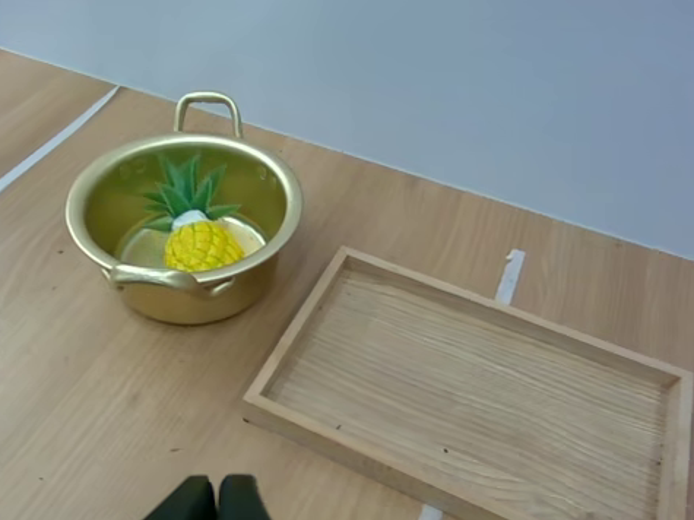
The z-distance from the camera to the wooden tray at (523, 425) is 37 centimetres.
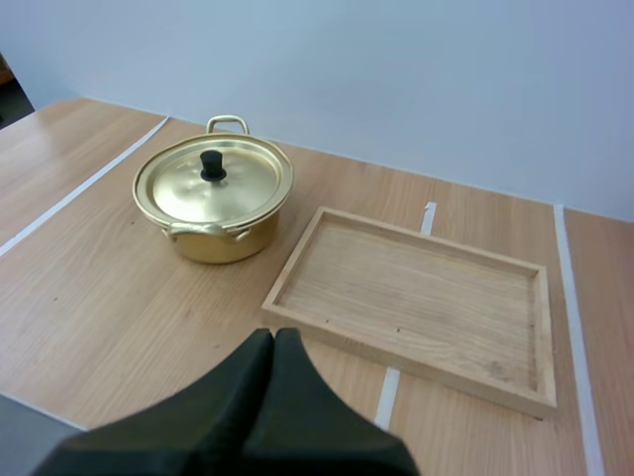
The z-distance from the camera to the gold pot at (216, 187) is 41 centimetres.
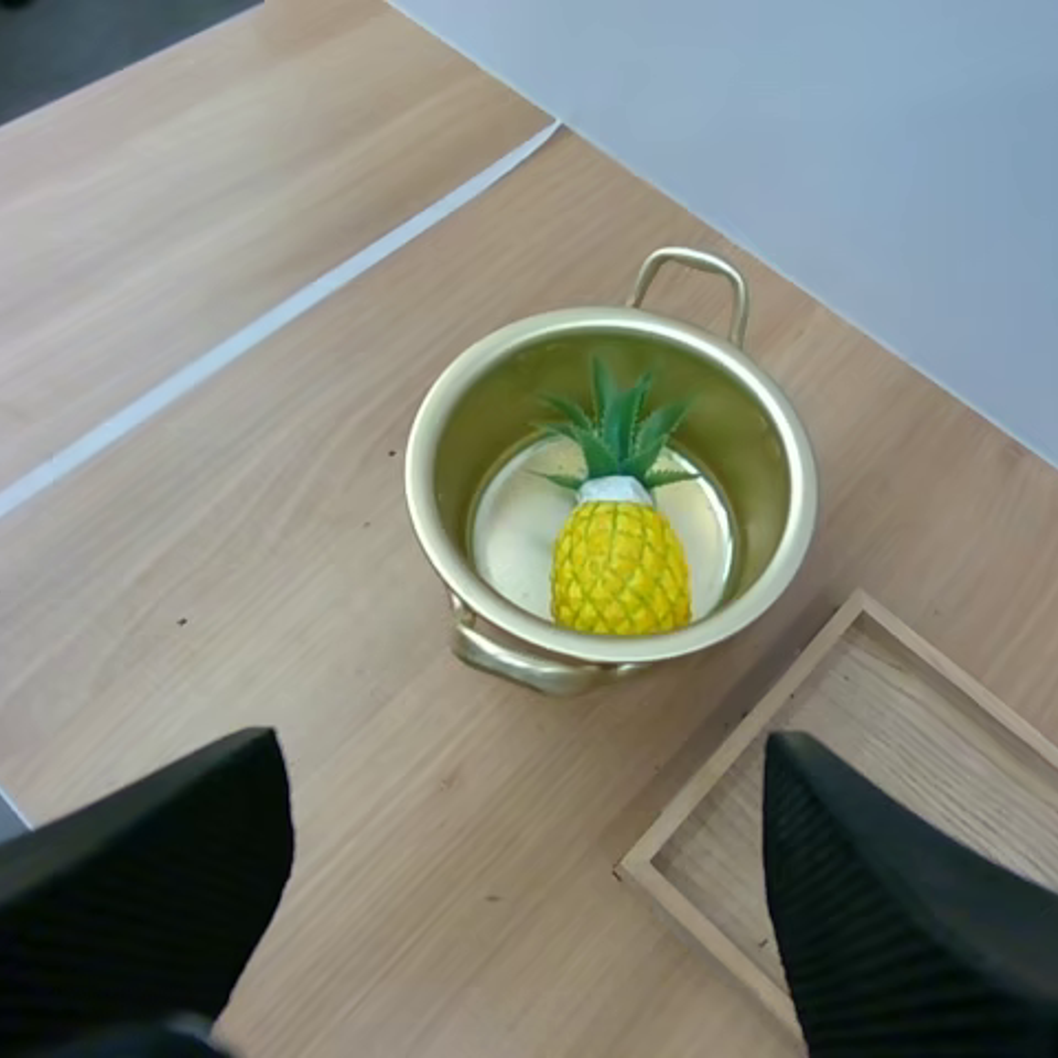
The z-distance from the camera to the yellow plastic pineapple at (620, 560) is 34 centimetres.
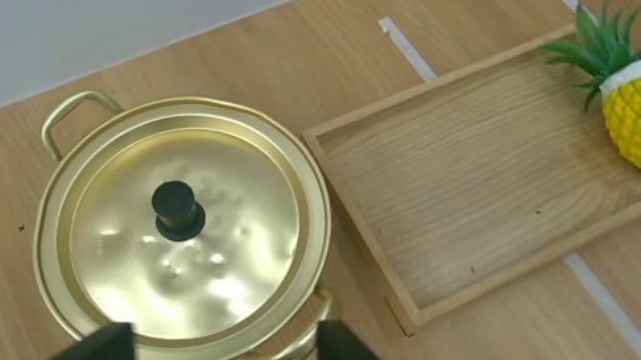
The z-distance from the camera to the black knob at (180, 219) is 27 centimetres.
